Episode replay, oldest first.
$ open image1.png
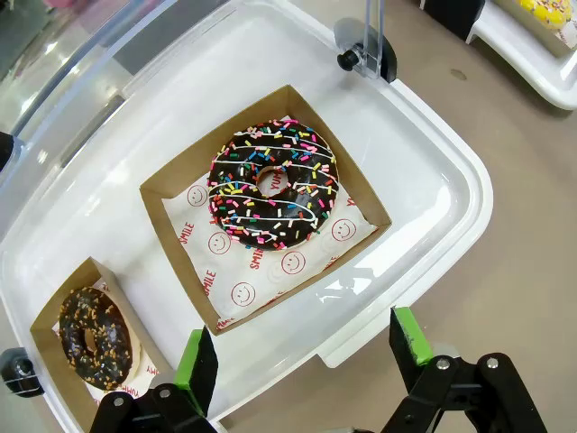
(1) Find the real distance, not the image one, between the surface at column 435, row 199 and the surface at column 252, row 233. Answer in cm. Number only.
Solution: 13.7
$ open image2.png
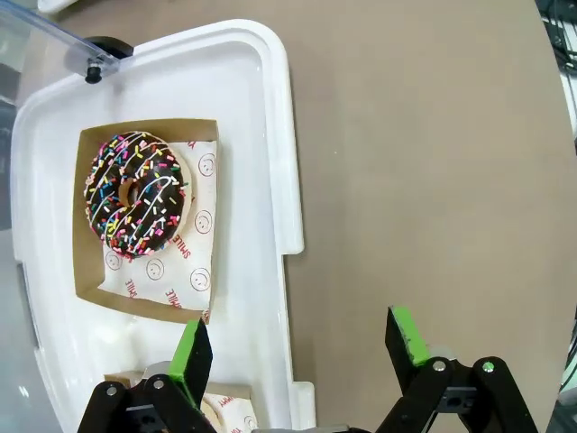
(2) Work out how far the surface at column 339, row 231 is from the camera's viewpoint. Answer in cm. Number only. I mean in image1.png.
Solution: 24.1
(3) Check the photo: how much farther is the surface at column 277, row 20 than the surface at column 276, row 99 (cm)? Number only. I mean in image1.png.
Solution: 3.8
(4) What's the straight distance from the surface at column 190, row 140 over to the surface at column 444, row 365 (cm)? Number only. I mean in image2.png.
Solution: 22.5
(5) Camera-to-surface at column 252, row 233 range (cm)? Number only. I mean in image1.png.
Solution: 21.3
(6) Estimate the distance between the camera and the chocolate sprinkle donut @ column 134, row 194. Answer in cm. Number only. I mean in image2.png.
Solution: 21.5
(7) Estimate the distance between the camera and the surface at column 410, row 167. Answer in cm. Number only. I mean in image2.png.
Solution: 22.8
